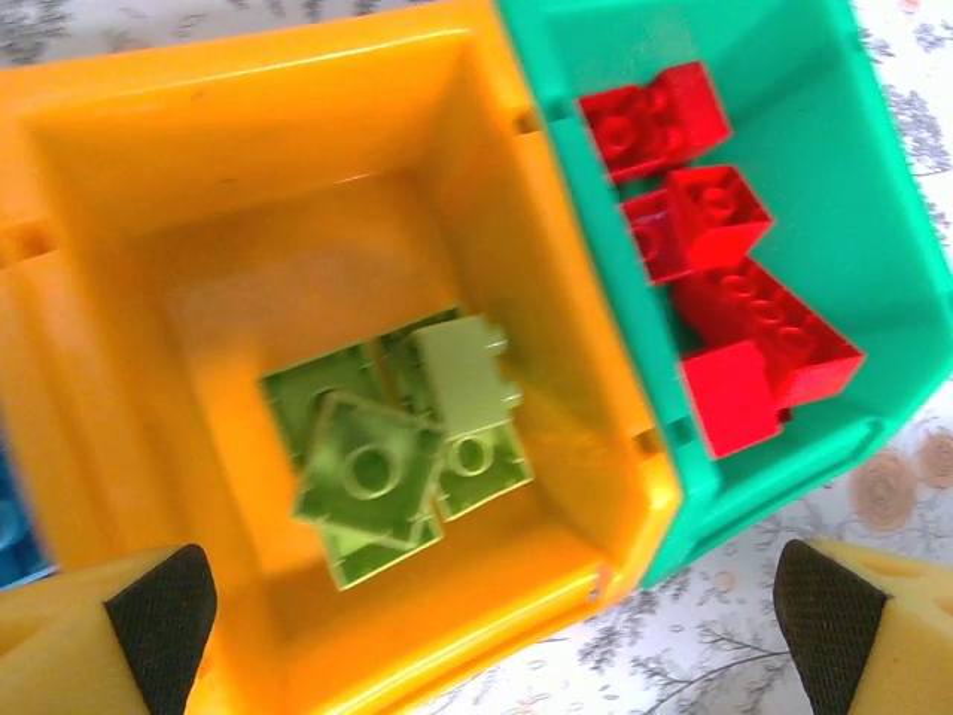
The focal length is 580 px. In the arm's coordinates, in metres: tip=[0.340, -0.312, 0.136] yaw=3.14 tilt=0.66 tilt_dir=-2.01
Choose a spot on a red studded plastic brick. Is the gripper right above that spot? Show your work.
Red studded plastic brick: pixel (652, 127)
Going straight down, the gripper lands at: (422, 524)
Offset right in the image ≈ 0.095 m
Offset up in the image ≈ 0.137 m
Image right, in the arm's axes = (cos(yaw), sin(yaw)) = (cos(3.14), sin(3.14)) = (-1.000, 0.002)
Image up, in the arm's axes = (-sin(yaw), cos(yaw)) = (-0.002, -1.000)
Move = offset right × image right + offset up × image up = 0.095 × (-1.000, 0.002) + 0.137 × (-0.002, -1.000) = (-0.095, -0.137) m
Target = tip + move = (0.340, -0.312) + (-0.095, -0.137) = (0.245, -0.449) m
Length of the move = √((-0.095)² + (-0.137)²) = 0.167 m
Lined up (within 0.02 m)? 0.167 ≥ 0.02, so no
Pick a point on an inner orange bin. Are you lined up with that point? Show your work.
Inner orange bin: pixel (233, 209)
Going straight down, the gripper lands at: (422, 524)
Offset right in the image ≈ -0.054 m
Offset up in the image ≈ 0.098 m
Image right, in the arm's axes = (cos(yaw), sin(yaw)) = (cos(3.14), sin(3.14)) = (-1.000, 0.002)
Image up, in the arm's axes = (-sin(yaw), cos(yaw)) = (-0.002, -1.000)
Move = offset right × image right + offset up × image up = -0.054 × (-1.000, 0.002) + 0.098 × (-0.002, -1.000) = (0.054, -0.098) m
Target = tip + move = (0.340, -0.312) + (0.054, -0.098) = (0.394, -0.410) m
Length of the move = √(0.054² + (-0.098)²) = 0.112 m
Lined up (within 0.02 m)? 0.112 ≥ 0.02, so no
